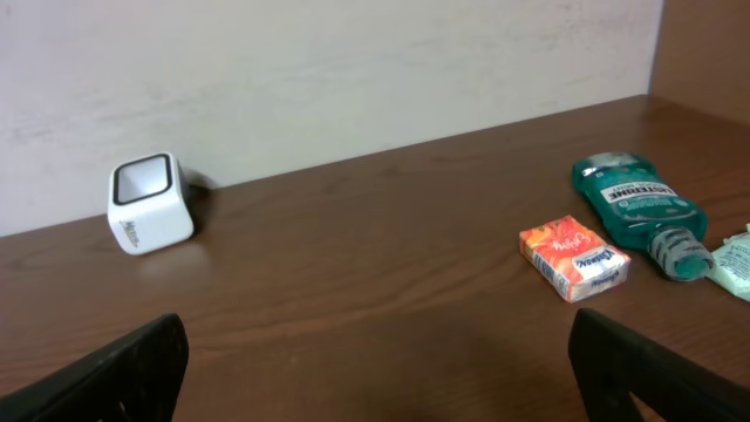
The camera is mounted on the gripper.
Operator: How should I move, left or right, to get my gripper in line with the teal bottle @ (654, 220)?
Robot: right
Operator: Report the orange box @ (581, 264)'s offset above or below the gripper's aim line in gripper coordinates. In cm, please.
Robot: down by 9.1 centimeters
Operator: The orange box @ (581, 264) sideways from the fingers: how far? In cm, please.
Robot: right by 16.4 centimeters
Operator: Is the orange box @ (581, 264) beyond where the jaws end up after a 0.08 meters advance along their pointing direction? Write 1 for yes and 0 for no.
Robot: 1
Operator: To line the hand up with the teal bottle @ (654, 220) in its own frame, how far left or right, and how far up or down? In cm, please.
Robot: right by 23.5 centimeters and down by 6.8 centimeters
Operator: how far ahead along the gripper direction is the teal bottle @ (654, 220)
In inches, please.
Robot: about 8.4 inches
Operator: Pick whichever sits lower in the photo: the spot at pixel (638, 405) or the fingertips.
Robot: the spot at pixel (638, 405)
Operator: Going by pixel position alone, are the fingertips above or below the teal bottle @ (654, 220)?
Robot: below
